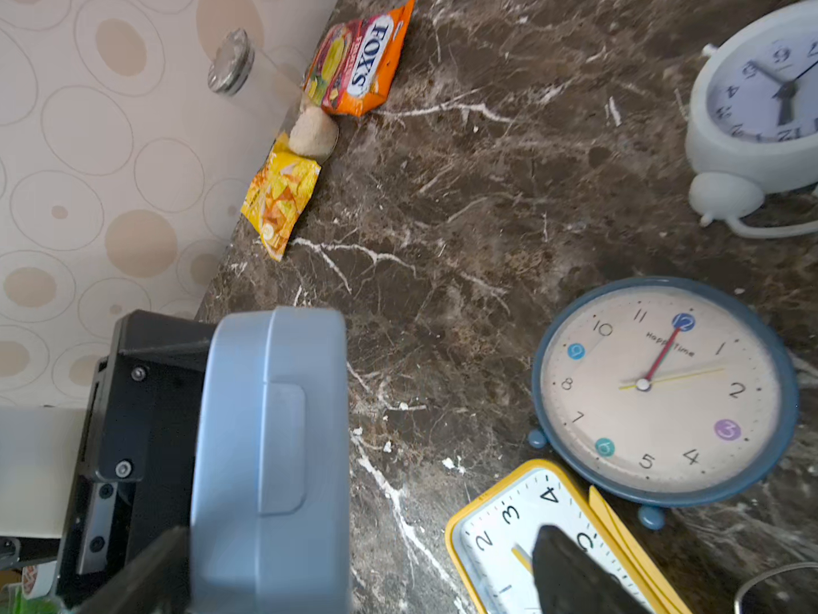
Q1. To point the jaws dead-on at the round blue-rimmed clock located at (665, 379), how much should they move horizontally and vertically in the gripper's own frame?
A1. Right 17.3 cm, down 3.4 cm.

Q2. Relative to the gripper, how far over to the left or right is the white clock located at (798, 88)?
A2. Right 24.4 cm.

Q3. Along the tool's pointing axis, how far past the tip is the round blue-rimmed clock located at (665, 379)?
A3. Roughly 12.4 cm.

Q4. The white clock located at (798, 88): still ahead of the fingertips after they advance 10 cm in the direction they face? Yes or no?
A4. Yes.

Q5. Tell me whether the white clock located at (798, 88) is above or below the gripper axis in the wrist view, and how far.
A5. Up 10.5 cm.

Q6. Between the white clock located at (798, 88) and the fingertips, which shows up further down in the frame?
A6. The fingertips.

